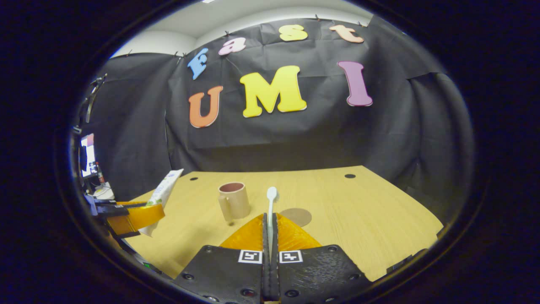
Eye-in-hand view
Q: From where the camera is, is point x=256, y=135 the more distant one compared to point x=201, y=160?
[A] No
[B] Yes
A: A
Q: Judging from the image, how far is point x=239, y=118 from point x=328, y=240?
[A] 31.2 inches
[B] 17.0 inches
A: A
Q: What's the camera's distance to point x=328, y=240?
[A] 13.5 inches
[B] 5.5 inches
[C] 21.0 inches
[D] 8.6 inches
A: D
